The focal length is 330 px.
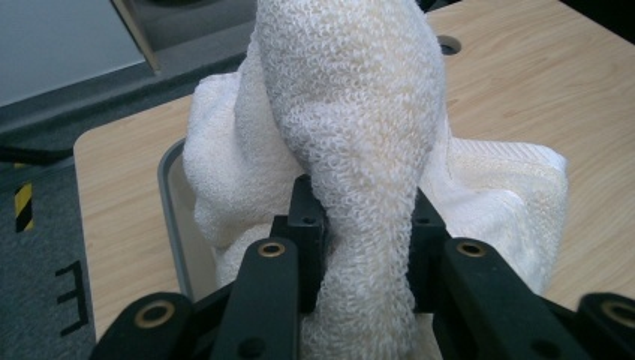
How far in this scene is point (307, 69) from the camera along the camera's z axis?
0.275ft

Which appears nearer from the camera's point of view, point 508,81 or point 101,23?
point 508,81

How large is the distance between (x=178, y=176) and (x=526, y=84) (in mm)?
470

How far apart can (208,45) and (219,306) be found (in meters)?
1.57

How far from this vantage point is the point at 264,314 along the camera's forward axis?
0.182 ft

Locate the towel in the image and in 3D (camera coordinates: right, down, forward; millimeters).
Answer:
(360, 149), at (11, -8, 82)

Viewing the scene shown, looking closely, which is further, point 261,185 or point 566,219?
point 566,219

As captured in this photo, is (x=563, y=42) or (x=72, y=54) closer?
(x=563, y=42)

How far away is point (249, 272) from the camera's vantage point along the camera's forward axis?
66mm

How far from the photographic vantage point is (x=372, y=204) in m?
0.08

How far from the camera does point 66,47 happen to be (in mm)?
1147

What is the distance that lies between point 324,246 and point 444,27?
0.56 m

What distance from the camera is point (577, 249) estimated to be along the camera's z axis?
1.085 feet

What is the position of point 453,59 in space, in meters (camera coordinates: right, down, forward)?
(0.204, -0.182, 0.487)

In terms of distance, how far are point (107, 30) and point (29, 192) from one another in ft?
2.04

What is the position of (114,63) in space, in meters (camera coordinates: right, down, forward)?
(-0.797, -0.457, 1.265)

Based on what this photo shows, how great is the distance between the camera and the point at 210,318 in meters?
0.07

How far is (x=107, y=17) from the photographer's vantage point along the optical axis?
113.6 cm
